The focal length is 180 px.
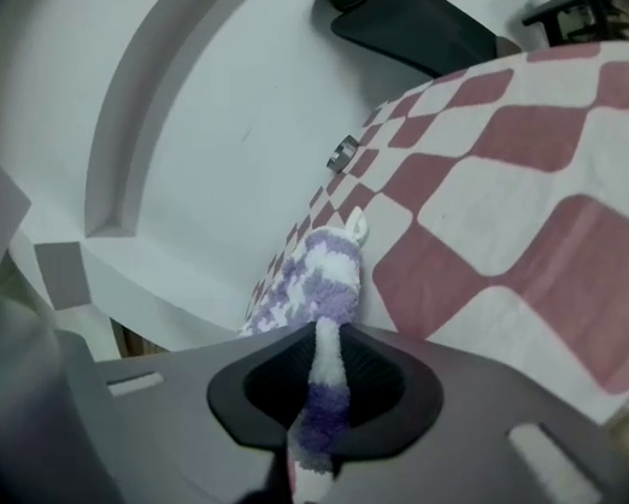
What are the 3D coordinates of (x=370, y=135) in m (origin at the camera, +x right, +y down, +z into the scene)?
(0.125, -0.263, 0.351)

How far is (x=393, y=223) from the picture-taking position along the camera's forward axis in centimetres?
16.9

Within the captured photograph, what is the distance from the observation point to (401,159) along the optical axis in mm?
203

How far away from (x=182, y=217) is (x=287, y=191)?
1.351 ft

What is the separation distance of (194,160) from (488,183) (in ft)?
2.35

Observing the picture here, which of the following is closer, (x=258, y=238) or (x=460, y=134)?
(x=460, y=134)

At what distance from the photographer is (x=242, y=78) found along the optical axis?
395 mm

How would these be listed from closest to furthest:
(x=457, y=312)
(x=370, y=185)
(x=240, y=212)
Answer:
(x=457, y=312)
(x=370, y=185)
(x=240, y=212)

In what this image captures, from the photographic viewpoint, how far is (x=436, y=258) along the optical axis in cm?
11.1

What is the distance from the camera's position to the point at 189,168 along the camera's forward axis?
0.52 metres

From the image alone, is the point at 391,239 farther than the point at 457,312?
Yes

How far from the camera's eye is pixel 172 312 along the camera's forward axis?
58.3 centimetres

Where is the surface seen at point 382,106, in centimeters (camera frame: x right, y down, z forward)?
(17.5, -38.1, 37.1)

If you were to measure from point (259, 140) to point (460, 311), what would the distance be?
2.032 ft

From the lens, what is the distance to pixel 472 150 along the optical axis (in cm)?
10.6

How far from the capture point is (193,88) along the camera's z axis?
0.39 metres

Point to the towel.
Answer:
[323, 280]

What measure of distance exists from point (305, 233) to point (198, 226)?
0.45 meters
